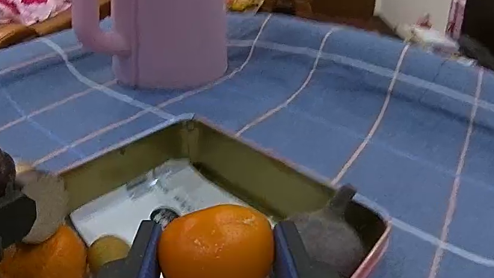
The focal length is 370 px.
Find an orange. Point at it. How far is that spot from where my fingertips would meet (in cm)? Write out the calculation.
Where the fingertips would meet: at (217, 237), depth ≈ 12.9 cm
Orange: at (215, 254), depth ≈ 10.2 cm
Forward = object depth − fingertip depth = 10.2 − 12.9 = -2.7 cm
Right of the fingertips ≈ -0.1 cm
Down from the fingertips ≈ -0.2 cm
Straight-line distance = √(forward² + right² + down²) = √((-2.7)² + (-0.1)² + (-0.2)²) = 2.7 cm
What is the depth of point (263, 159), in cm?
21.3
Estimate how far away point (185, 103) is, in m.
0.36
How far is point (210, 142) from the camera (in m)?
0.24
